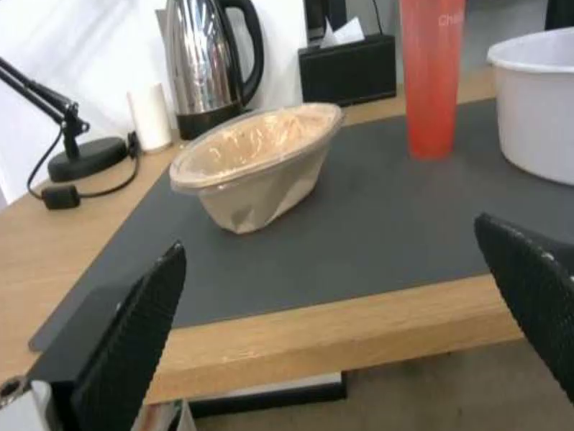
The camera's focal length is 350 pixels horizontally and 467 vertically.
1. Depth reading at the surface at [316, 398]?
The surface at [316, 398] sits about 1.235 m away.
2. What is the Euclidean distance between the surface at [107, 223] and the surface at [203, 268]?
Around 0.210 m.
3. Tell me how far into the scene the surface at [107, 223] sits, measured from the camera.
It's 0.477 m away.
